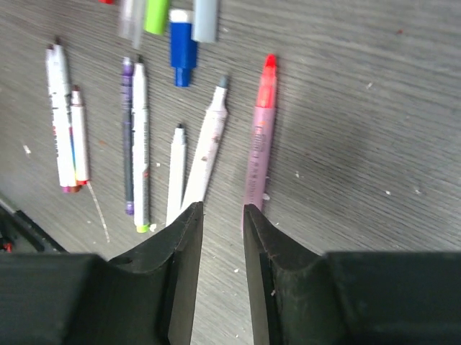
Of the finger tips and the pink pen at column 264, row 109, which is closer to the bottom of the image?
The finger tips.
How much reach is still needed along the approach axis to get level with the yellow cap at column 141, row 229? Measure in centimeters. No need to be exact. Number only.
3
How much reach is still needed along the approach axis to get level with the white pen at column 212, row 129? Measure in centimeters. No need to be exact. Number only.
4
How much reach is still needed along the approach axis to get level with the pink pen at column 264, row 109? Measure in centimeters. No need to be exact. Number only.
4
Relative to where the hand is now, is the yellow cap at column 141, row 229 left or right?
left
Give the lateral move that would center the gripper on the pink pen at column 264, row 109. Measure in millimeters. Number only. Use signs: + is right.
22
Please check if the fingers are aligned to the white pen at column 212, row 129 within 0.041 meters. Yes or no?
Yes.
